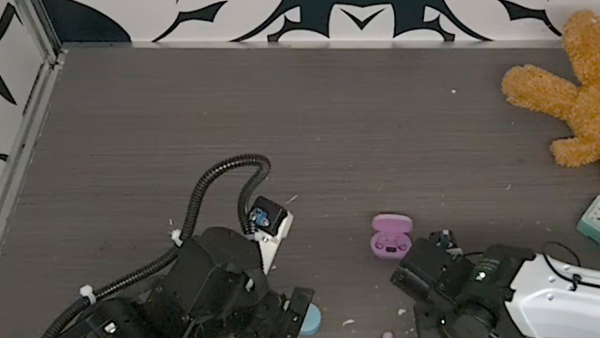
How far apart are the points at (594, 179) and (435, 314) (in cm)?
42.5
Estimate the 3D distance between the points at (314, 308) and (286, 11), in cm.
57.5
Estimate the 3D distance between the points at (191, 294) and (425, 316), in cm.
34.4
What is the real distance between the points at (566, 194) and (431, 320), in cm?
37.6
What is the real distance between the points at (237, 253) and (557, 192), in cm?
64.3
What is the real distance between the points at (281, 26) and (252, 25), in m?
0.057
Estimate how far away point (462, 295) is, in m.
0.638
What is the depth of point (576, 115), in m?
1.079
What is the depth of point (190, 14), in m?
1.232
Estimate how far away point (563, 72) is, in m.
1.109
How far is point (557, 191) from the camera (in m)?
1.049
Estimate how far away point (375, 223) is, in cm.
95.9
